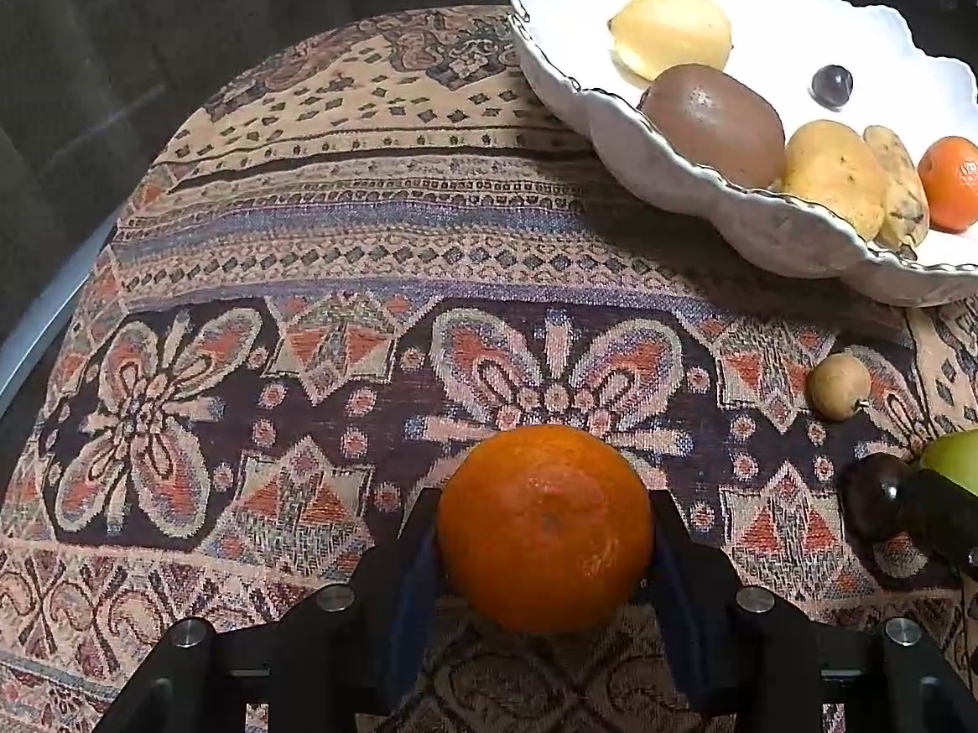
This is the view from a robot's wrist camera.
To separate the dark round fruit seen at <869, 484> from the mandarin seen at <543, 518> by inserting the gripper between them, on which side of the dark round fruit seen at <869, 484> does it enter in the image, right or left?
Left
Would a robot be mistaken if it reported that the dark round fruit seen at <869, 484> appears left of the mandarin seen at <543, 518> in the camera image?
Yes
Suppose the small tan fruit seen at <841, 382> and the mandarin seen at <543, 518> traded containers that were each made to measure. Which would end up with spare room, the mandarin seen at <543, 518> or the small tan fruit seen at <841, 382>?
The small tan fruit
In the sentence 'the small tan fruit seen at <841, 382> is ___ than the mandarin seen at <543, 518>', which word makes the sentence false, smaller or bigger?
Bigger
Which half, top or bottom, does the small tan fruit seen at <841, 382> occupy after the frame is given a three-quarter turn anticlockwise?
Bottom
